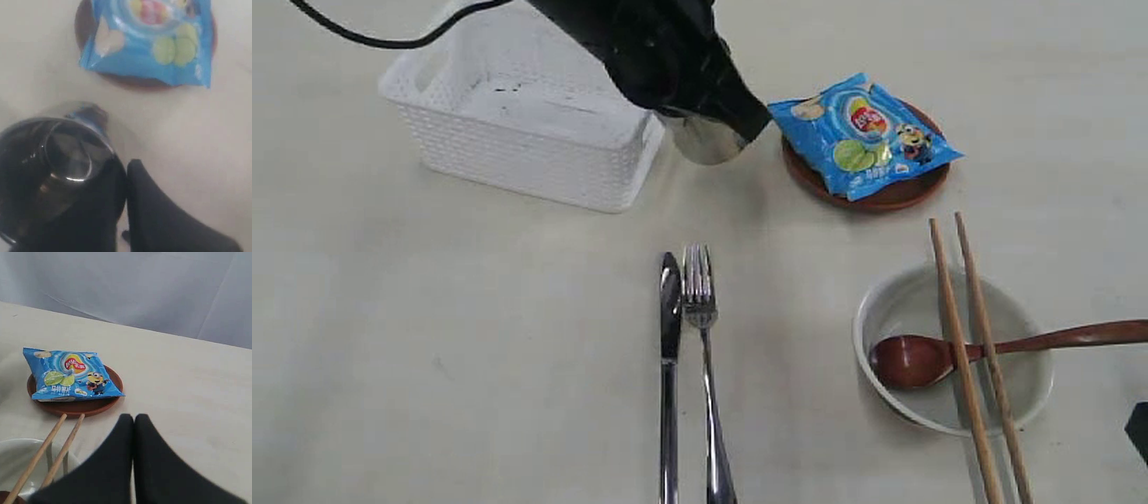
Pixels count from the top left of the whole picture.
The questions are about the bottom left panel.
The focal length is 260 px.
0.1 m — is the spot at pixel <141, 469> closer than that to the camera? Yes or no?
Yes
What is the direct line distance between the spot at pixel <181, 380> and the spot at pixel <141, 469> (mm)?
Looks like 446 mm.
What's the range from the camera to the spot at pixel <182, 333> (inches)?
The camera is 34.1 in from the spot at pixel <182, 333>.
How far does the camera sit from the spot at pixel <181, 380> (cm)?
It's roughly 51.5 cm from the lens.
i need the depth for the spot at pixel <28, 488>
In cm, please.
Somewhere near 28.3 cm.
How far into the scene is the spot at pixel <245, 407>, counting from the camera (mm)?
472 mm from the camera.
